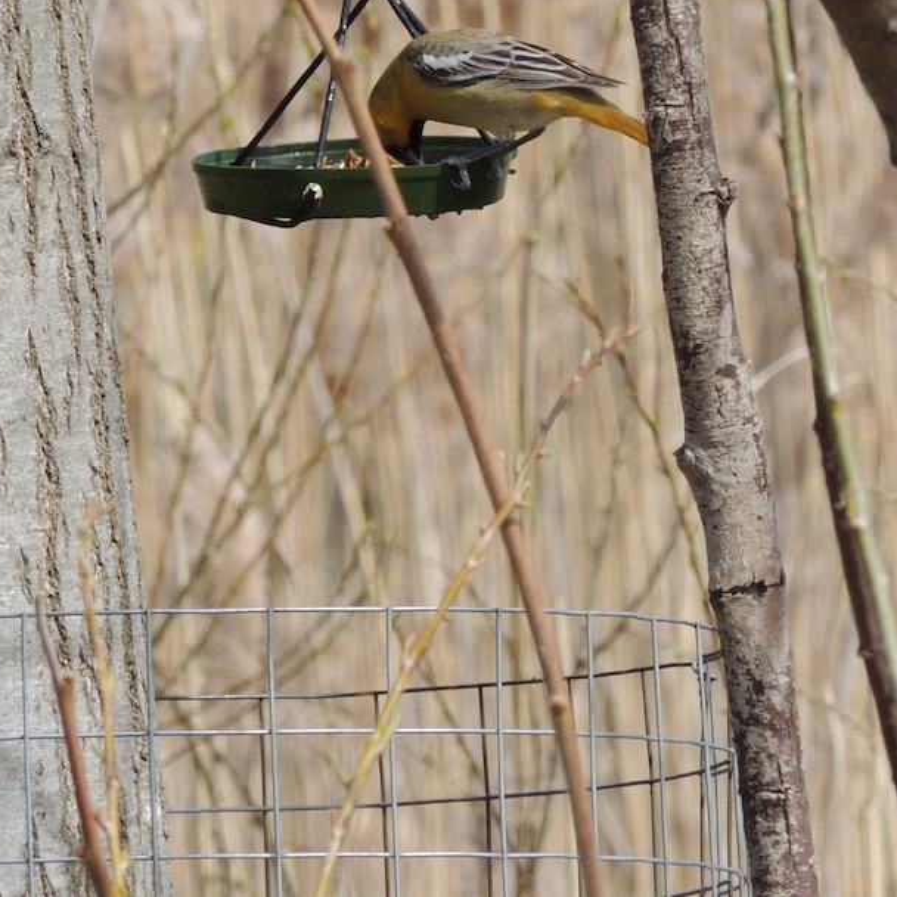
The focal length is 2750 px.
Sanity check: how long is the green plastic dish feeder at x=337, y=189 really?
(A) 0.14 metres (B) 0.27 metres
A
Distance of the bird at x=487, y=93 relative to the green plastic dish feeder at x=337, y=189?
(A) 0.62 metres (B) 0.44 metres (C) 0.31 metres (D) 0.22 metres
B
